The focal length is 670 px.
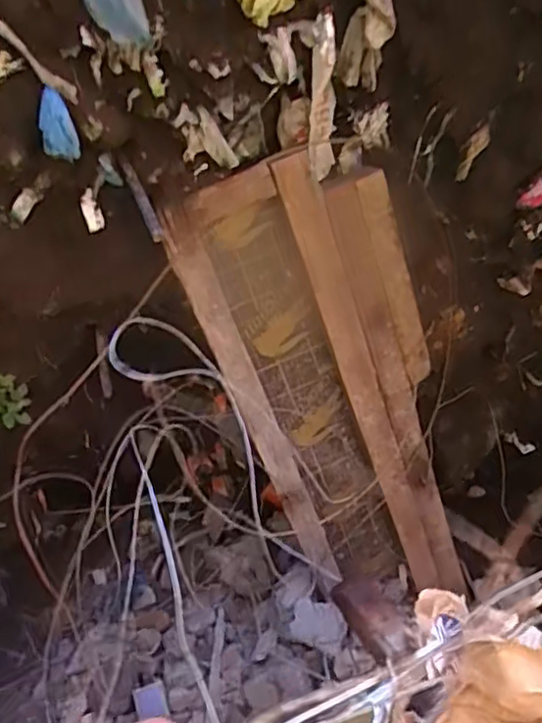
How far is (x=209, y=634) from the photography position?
1171 millimetres

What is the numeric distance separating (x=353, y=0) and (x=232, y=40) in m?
0.146

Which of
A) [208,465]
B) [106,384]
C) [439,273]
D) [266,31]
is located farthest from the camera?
[208,465]

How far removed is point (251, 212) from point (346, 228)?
0.420ft

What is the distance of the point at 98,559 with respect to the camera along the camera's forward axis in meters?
1.215

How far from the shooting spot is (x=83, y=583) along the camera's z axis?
1.190m

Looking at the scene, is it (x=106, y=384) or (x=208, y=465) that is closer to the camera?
(x=106, y=384)

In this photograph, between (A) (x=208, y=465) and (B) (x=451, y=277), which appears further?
(A) (x=208, y=465)

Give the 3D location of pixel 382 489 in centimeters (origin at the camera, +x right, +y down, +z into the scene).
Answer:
(18.2, 20.8, 106.5)

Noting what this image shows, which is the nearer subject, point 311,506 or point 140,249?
point 140,249

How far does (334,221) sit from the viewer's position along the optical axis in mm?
897

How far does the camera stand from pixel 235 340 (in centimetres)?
92.9

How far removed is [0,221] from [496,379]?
80.7cm

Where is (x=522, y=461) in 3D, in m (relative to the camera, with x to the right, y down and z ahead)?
(0.507, 0.203, 1.311)

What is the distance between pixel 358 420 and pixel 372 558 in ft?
1.007

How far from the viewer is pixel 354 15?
30.03 inches

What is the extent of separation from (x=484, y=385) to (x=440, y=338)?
15.8 centimetres

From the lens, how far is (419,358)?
0.999 metres

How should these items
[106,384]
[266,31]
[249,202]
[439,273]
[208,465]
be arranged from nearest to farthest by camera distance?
1. [266,31]
2. [249,202]
3. [439,273]
4. [106,384]
5. [208,465]

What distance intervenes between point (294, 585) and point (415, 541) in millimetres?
223

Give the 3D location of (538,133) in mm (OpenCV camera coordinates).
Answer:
(315, -266, 793)

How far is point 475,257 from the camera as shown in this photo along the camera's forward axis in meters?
0.976

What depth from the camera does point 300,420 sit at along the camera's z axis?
101.7cm
